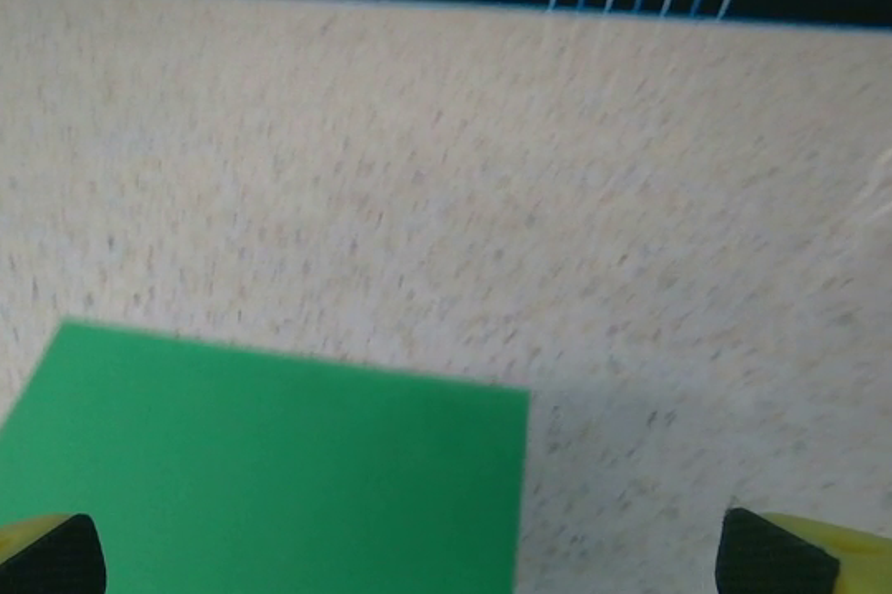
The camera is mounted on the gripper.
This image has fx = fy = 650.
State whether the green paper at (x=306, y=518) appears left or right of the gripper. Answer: left
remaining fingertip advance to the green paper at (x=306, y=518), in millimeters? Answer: 95
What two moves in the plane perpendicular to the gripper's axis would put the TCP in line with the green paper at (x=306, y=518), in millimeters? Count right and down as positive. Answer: [-34, 88]
